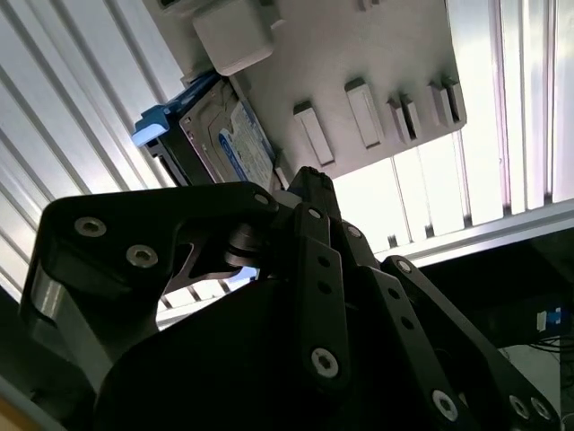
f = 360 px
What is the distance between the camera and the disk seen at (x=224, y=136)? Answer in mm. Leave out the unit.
211
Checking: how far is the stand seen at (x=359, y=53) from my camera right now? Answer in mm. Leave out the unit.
281
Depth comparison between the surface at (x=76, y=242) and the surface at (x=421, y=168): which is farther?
surface at (x=421, y=168)
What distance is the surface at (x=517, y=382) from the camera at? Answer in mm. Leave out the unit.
82
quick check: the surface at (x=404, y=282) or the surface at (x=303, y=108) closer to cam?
surface at (x=404, y=282)
